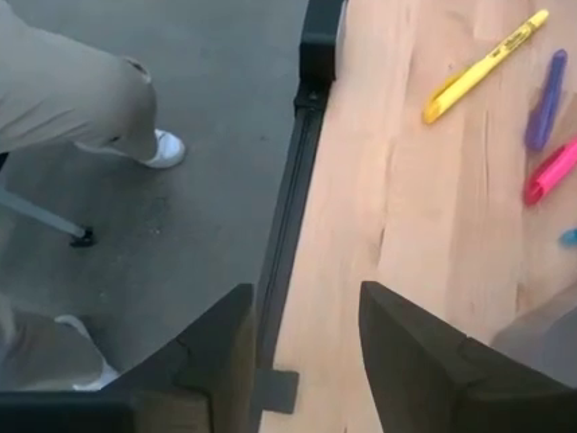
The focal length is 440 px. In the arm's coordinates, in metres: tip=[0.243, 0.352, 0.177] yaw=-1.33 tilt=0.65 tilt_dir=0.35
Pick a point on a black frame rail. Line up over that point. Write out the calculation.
Black frame rail: at (289, 248)
Where the gripper would land: (310, 334)
Offset right in the image: about -0.012 m
Offset up in the image: about 0.059 m
Image right, in the arm's axes = (cos(yaw), sin(yaw)) = (cos(-1.33), sin(-1.33)) = (0.238, -0.971)
Image up, in the arm's axes = (-sin(yaw), cos(yaw)) = (0.971, 0.238)
Move = offset right * image right + offset up * image up = -0.012 * (0.238, -0.971) + 0.059 * (0.971, 0.238) = (0.054, 0.026) m
Target = tip + move = (0.243, 0.352) + (0.054, 0.026) = (0.297, 0.378) m
Length of the move = sqrt(0.054^2 + 0.026^2) = 0.060 m
Lined up before moving (within 0.02 m)? 0.060 >= 0.02, so no
